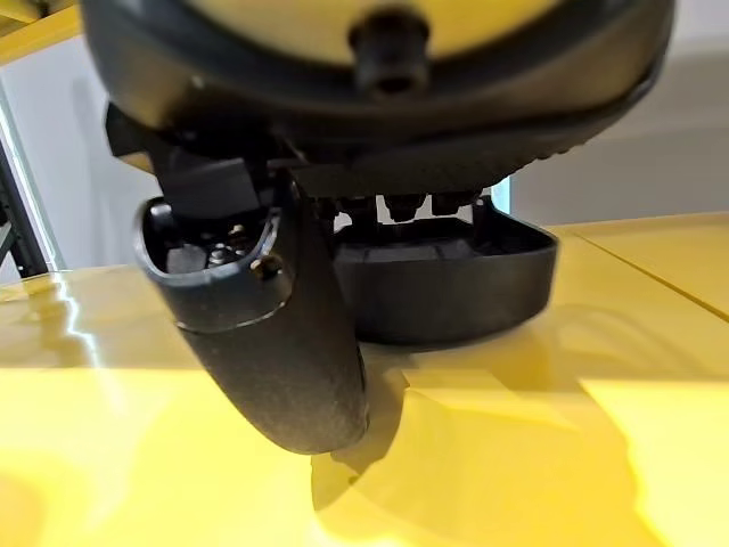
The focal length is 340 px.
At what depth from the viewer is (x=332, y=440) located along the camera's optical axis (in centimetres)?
7.6

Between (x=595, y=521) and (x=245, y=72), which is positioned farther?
(x=595, y=521)

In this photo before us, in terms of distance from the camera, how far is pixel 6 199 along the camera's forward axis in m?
0.750

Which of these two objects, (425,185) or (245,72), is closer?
(245,72)

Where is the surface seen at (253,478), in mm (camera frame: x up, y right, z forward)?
(-59, -34, 105)

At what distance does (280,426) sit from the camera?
0.068 meters

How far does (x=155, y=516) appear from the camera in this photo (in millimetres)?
100

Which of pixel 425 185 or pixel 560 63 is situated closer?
pixel 560 63

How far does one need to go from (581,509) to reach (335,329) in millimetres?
80

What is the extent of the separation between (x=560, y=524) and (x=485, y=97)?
0.316 ft

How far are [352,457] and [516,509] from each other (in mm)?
47

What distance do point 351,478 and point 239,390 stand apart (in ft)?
0.192

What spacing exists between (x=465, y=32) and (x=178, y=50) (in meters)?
0.034

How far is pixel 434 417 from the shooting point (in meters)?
0.118

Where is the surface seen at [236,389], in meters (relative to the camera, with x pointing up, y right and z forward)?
(-0.018, -0.022, 0.060)

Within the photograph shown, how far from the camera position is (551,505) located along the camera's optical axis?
0.289ft

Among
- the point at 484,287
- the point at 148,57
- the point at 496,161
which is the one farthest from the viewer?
the point at 484,287

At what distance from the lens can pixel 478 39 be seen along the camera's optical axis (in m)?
0.043

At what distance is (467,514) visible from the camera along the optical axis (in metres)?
0.089

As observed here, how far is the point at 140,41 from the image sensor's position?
0.132 ft

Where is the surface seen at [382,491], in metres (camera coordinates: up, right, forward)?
(-0.058, 0.005, 0.096)

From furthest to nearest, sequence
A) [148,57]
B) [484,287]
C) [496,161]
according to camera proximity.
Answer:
[484,287]
[496,161]
[148,57]
